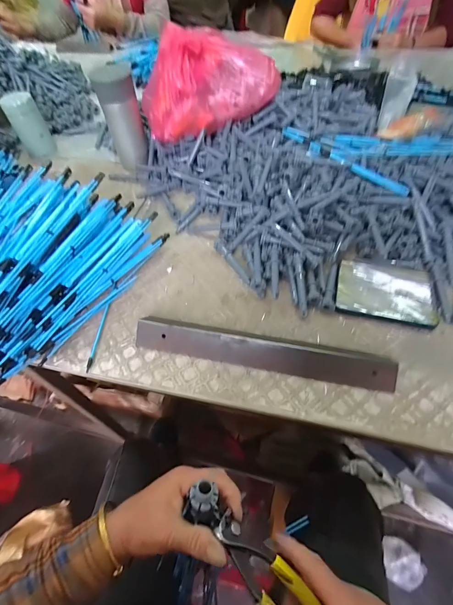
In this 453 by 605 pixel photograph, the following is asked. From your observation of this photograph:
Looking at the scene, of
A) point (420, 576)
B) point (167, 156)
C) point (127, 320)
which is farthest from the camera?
point (420, 576)

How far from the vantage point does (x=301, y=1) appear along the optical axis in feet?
4.956

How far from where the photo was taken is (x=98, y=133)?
747 mm

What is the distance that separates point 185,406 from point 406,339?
826 mm

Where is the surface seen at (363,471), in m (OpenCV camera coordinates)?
(0.371, 0.455, 0.828)

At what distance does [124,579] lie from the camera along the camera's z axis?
0.397 metres

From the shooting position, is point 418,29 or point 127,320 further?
point 418,29

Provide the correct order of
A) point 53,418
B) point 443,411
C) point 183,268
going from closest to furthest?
point 443,411 < point 183,268 < point 53,418

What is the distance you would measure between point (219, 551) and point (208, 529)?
1.8 cm

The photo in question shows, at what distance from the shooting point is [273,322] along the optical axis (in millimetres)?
419

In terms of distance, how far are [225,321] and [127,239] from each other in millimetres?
192

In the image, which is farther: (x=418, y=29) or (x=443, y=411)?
(x=418, y=29)

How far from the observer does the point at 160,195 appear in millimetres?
587

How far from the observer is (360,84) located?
80.0cm

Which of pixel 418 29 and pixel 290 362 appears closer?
pixel 290 362

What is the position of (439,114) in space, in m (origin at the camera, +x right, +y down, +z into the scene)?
(0.410, -0.360, 0.589)

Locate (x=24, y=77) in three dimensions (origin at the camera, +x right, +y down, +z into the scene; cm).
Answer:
(-52.2, -58.2, 79.4)

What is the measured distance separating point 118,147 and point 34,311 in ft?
1.312

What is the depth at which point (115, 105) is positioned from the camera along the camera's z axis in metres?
0.552

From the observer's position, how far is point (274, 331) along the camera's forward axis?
41.1 cm

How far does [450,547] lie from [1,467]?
1326mm

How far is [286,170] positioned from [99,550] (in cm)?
56.0

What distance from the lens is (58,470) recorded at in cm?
103.1
